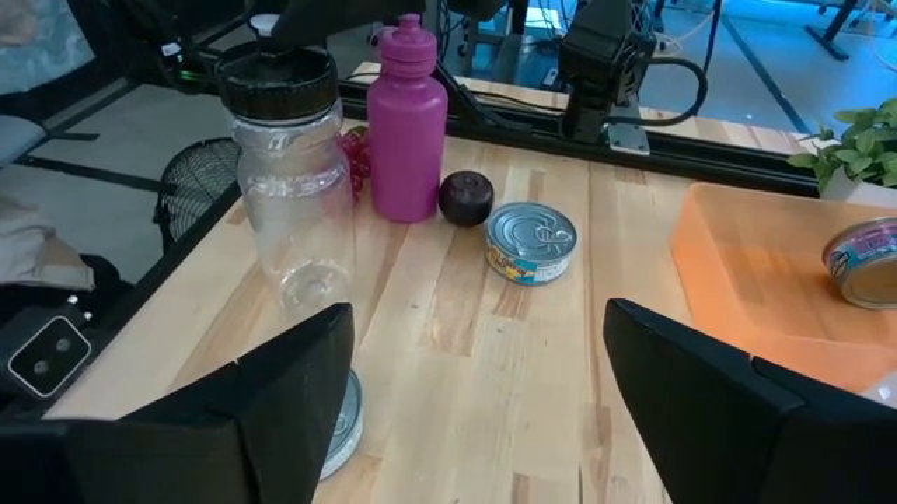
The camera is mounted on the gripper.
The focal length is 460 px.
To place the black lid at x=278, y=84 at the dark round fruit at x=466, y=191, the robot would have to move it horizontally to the right in the image.
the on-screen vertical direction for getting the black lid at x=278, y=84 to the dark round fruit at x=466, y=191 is down
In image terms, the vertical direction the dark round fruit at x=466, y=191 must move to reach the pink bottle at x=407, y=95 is up.
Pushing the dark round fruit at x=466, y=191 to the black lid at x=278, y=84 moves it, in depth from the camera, closer
